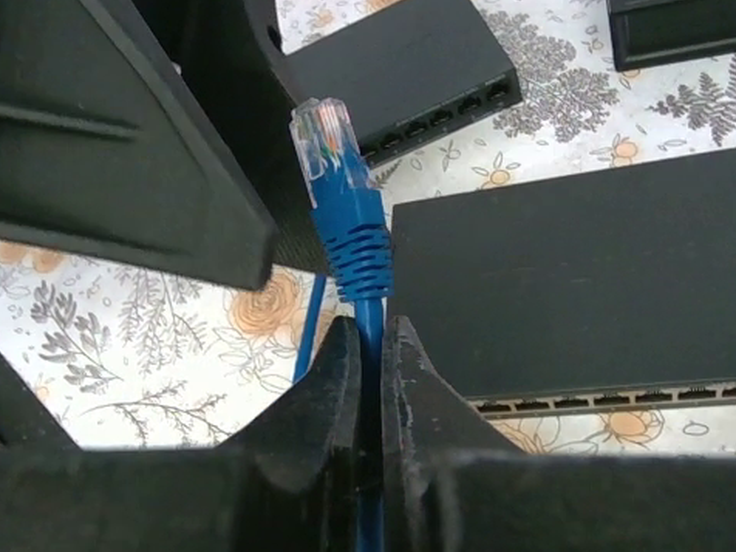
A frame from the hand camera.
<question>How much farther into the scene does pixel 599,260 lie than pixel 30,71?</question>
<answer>12.9 cm.</answer>
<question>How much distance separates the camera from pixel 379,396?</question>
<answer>9.7 cm.</answer>
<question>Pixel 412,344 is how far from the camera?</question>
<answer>12.4 cm.</answer>
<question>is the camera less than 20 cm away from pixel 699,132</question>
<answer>Nope.</answer>
